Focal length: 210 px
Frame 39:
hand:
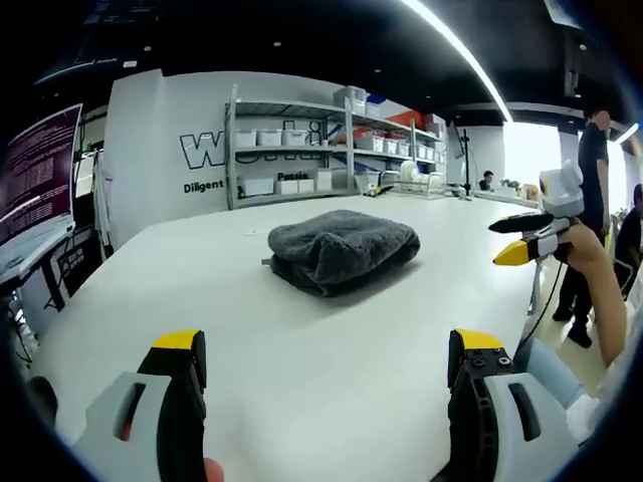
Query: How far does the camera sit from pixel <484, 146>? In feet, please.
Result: 15.9 feet
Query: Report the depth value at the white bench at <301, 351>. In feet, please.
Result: 0.5 feet
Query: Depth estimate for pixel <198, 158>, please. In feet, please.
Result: 7.2 feet
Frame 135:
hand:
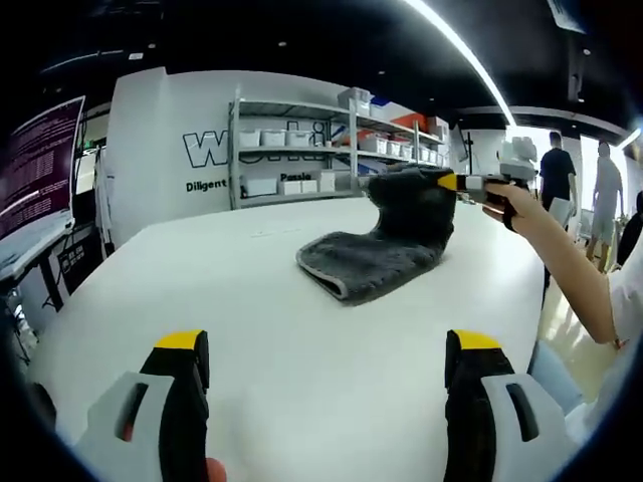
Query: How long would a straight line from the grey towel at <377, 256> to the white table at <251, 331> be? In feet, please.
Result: 0.6 feet
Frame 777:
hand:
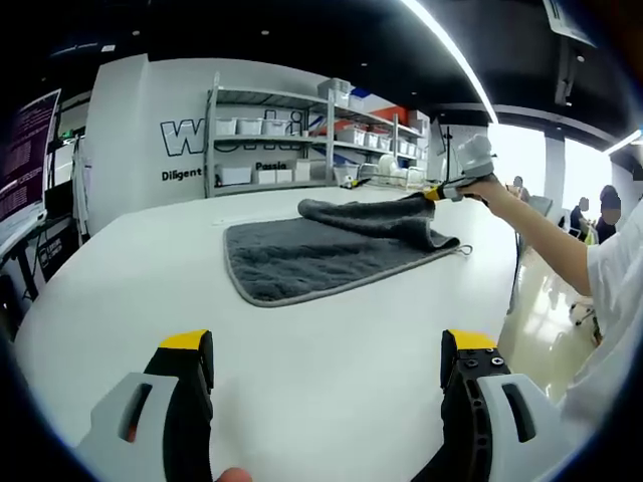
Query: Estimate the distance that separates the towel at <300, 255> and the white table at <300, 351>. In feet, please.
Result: 0.6 feet
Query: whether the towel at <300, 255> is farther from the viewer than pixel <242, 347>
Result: yes
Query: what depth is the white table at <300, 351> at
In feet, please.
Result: 0.5 feet
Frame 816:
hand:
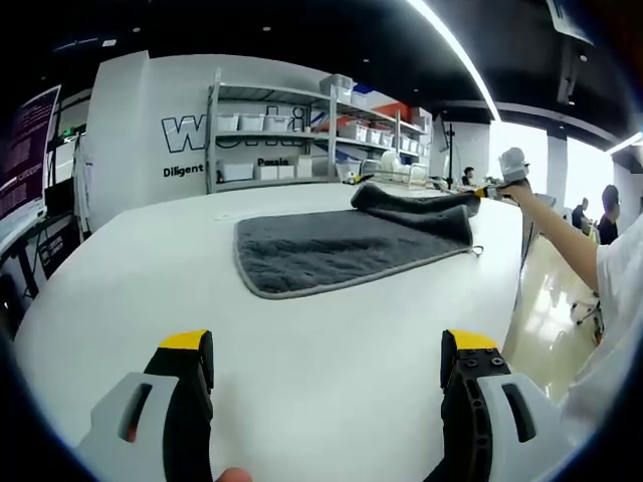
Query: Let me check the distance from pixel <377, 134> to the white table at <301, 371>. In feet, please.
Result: 12.1 feet
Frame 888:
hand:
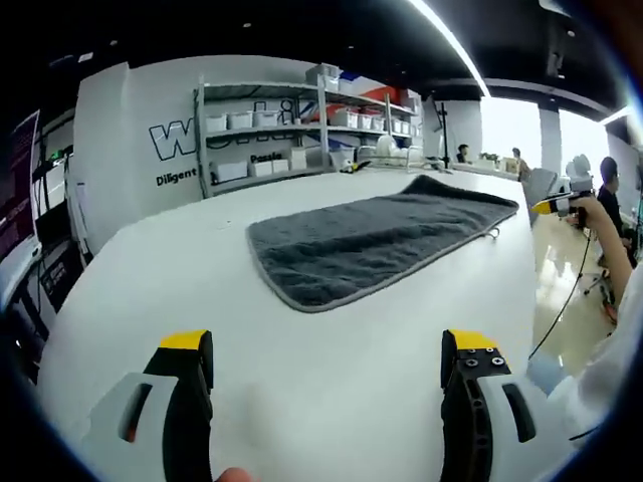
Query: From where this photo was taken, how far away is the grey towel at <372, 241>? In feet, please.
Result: 1.0 feet
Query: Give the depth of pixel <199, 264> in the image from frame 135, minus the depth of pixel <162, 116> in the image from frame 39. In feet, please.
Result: -4.5 feet
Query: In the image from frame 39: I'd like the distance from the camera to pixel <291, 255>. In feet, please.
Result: 0.9 feet
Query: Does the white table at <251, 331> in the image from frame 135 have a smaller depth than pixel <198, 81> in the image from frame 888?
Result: yes
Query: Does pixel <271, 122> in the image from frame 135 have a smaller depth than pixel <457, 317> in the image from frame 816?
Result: no
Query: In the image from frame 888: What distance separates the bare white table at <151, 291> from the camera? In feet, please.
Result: 0.7 feet
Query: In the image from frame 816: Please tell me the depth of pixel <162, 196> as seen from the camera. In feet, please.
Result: 6.6 feet
